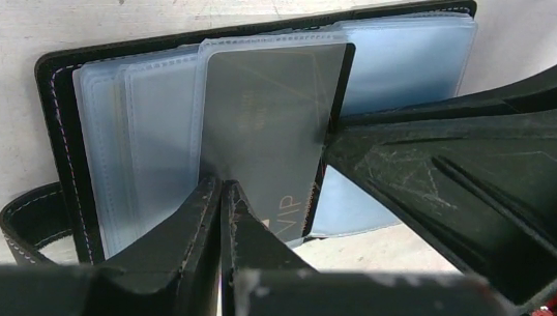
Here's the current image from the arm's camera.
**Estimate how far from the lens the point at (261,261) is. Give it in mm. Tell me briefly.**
Estimated at 80 millimetres.

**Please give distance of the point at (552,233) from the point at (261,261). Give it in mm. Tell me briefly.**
About 110 millimetres.

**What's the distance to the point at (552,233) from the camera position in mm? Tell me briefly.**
It's roughly 147 millimetres from the lens.

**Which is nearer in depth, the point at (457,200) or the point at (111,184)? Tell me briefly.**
The point at (111,184) is closer.

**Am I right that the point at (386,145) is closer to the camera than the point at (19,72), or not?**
no

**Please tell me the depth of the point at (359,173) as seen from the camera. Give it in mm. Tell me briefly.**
Around 159 millimetres.

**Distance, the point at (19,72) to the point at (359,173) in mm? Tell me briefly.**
Around 111 millimetres, point to point.

